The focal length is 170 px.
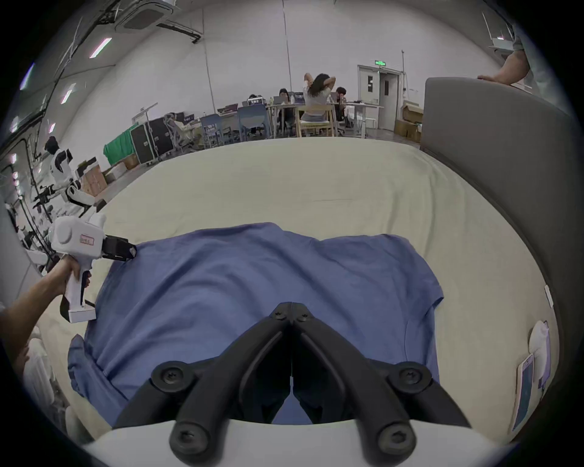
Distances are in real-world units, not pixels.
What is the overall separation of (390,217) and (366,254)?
0.462 feet

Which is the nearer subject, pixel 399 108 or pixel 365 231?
pixel 365 231

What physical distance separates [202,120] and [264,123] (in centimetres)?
121.2

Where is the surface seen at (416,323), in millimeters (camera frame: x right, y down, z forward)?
(158, 114, 163)

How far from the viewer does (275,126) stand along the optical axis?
9.215ft

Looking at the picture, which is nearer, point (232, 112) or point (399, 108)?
point (232, 112)

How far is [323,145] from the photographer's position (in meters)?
0.801

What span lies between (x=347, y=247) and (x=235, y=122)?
3.714 m

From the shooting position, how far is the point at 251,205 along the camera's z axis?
40.5cm

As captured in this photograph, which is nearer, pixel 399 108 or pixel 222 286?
pixel 222 286

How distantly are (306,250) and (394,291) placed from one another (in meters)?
0.143

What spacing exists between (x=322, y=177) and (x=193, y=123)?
13.356ft

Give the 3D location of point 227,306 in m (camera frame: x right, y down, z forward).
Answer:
(-0.085, 0.097, 0.208)

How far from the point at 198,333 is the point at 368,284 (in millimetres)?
234

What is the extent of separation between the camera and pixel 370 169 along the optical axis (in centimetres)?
53.5

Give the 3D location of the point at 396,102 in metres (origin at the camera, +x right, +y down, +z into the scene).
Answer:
(3.503, -4.383, 3.983)

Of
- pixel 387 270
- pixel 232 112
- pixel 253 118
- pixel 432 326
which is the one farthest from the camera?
pixel 232 112

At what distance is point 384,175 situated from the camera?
0.492 meters

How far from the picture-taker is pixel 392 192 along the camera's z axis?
16.06 inches

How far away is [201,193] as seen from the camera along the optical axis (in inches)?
19.32

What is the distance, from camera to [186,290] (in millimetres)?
222

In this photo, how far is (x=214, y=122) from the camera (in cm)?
251.2

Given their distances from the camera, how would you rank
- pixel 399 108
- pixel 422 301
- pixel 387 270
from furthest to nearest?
1. pixel 399 108
2. pixel 387 270
3. pixel 422 301
